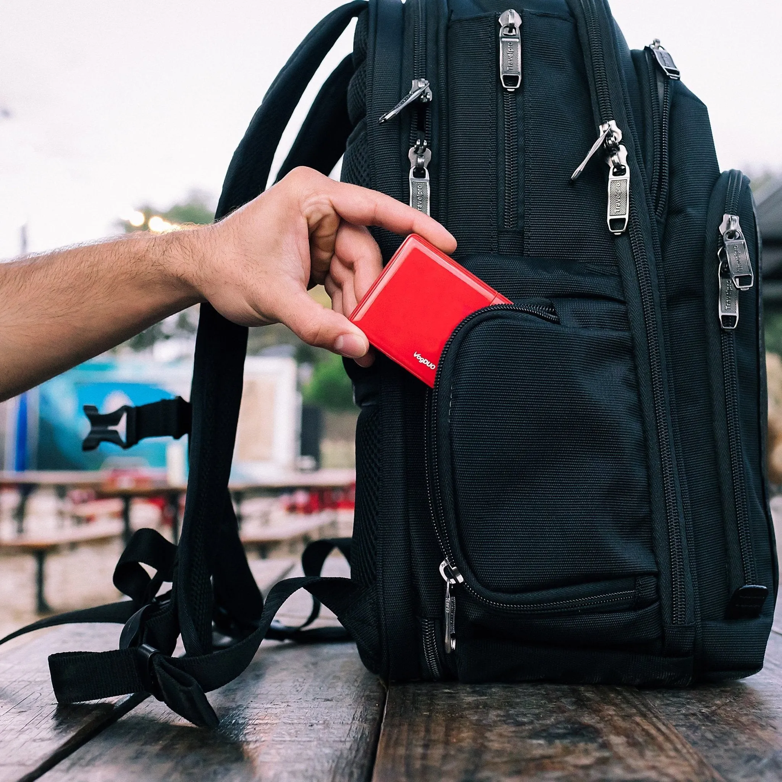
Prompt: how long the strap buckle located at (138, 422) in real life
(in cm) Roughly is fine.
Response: 7 centimetres

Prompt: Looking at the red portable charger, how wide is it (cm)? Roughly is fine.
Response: 6 centimetres

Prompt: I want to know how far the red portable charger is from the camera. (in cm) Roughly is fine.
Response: 60 centimetres

